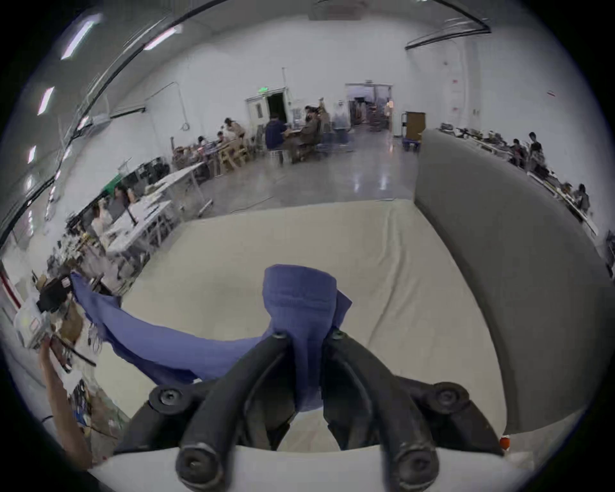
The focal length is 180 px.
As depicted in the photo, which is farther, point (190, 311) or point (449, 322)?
point (190, 311)

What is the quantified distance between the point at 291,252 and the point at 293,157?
3.543 metres

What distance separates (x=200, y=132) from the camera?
5.292 m

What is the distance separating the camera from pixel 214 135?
17.934 feet

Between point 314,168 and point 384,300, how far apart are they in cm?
345.0

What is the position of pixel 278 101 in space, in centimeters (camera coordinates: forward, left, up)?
(480.6, 95.9, 484.2)

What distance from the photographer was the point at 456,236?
0.677 metres

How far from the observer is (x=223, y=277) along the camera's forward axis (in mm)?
843

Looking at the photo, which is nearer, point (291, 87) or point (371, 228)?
point (371, 228)

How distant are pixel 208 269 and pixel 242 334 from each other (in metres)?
0.466

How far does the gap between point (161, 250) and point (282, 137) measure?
304.3cm

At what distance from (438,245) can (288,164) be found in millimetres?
3808

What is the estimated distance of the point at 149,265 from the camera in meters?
1.020

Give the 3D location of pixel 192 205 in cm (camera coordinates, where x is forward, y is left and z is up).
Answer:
(311.2, 229.5, 81.3)

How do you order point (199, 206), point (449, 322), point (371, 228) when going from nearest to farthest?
point (449, 322)
point (371, 228)
point (199, 206)

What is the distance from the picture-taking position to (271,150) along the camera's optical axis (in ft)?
10.773

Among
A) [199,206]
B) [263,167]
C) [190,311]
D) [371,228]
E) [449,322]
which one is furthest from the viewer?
[263,167]

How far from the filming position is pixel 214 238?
44.00 inches

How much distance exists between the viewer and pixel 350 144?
4891mm

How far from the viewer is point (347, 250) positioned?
86.3 cm

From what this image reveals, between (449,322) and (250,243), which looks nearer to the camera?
(449,322)

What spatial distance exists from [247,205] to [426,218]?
7.911 feet

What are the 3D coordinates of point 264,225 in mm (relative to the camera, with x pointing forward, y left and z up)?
(1131, 271, 129)
